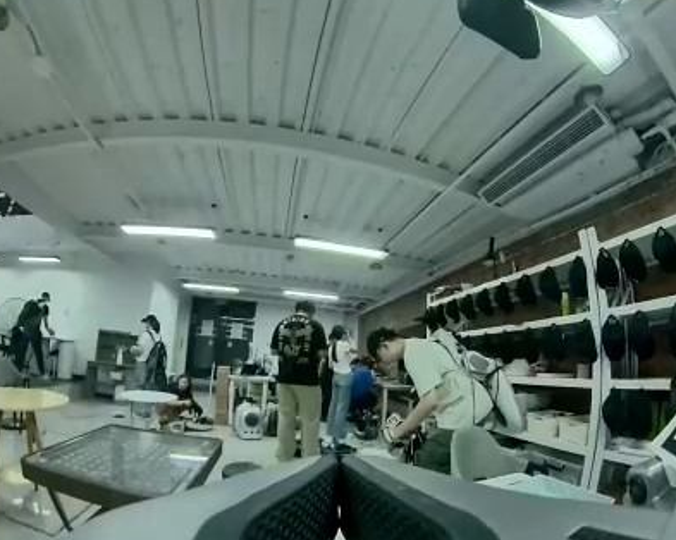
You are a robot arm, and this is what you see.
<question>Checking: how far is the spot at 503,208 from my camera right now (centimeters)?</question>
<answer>Estimated at 244.1 cm.</answer>
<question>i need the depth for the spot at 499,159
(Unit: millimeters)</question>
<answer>Estimated at 2233 mm.</answer>
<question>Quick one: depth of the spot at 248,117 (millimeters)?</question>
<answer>The camera is 2062 mm from the spot at 248,117.</answer>
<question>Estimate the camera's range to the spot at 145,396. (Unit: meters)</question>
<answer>The spot at 145,396 sits about 1.722 m away.</answer>
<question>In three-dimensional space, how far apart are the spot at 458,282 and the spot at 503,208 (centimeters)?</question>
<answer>Around 156.6 cm.</answer>
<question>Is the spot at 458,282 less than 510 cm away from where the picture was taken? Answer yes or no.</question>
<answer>yes</answer>
